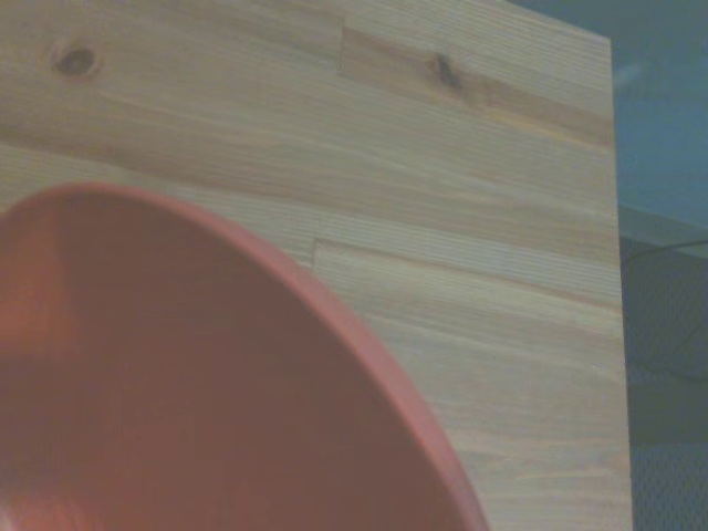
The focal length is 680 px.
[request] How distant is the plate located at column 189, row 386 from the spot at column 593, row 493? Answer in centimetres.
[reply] ~22.9 cm
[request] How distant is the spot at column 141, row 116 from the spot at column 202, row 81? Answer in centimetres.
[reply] ~3.6 cm
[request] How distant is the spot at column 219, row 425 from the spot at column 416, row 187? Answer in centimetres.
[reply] ~19.0 cm
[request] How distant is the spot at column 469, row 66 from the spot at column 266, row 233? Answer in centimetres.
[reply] ~16.5 cm
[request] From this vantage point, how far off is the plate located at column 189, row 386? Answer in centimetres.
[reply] 21.0 cm or so.
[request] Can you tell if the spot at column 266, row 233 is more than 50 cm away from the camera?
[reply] no
